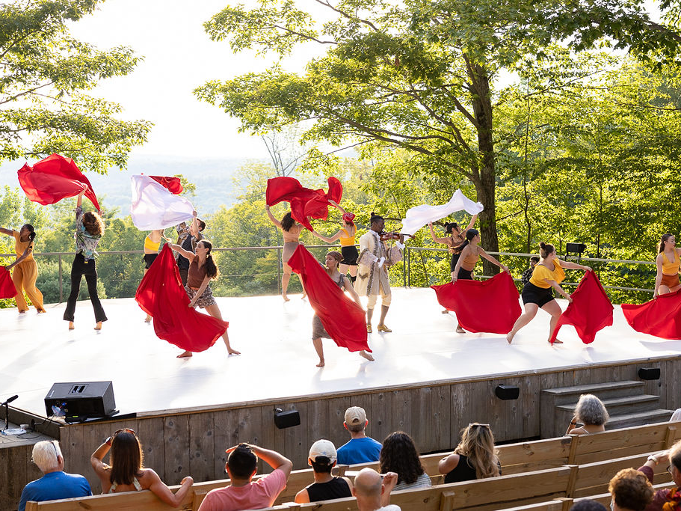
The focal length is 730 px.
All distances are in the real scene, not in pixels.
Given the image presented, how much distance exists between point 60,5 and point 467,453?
17.9 m

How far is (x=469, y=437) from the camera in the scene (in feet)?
15.9

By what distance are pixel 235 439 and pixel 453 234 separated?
5567 mm

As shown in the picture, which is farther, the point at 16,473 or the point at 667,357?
the point at 667,357

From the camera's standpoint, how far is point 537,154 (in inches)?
1146

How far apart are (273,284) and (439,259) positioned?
2765 cm

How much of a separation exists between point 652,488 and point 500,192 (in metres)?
24.2

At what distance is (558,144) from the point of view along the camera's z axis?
69.1 ft

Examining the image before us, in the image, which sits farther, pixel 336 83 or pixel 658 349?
pixel 336 83

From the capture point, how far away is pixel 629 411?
27.3 ft

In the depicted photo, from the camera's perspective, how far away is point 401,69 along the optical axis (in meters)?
18.6

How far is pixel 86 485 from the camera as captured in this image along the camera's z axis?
4705mm

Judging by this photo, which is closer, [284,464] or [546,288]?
[284,464]

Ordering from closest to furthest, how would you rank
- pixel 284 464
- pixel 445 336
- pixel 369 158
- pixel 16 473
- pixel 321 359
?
pixel 284 464 → pixel 16 473 → pixel 321 359 → pixel 445 336 → pixel 369 158

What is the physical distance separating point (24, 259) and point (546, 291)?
797 cm

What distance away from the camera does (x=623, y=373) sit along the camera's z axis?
8.68m

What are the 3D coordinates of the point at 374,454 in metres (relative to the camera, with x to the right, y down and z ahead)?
(0.25, 1.46, 5.40)

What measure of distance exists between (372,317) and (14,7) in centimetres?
1335

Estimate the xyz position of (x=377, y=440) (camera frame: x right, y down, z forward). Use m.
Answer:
(0.37, 1.83, 7.28)

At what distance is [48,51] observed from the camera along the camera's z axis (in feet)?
64.8

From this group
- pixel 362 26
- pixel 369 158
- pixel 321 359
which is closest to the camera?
pixel 321 359

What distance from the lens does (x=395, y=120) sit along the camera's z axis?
20385 millimetres

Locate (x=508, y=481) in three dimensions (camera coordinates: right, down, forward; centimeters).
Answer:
(101, 136, 441)
